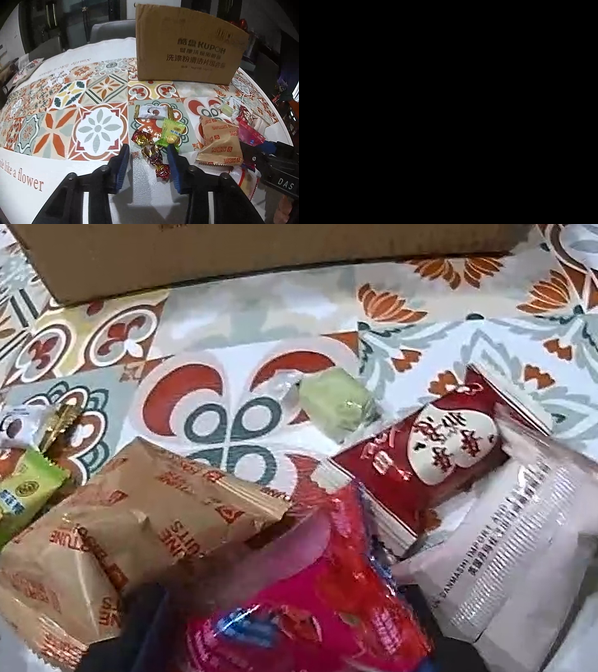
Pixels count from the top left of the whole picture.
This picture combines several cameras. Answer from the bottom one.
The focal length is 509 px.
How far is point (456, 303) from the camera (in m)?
0.184
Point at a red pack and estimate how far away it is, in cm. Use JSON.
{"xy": [430, 453], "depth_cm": 12.8}
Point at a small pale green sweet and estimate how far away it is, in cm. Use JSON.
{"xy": [340, 404], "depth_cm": 15.7}
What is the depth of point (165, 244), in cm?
21.3
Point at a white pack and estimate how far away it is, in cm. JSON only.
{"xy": [529, 544], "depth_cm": 10.1}
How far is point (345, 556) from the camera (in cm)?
10.6
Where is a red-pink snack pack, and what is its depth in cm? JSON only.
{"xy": [290, 634], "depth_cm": 10.1}
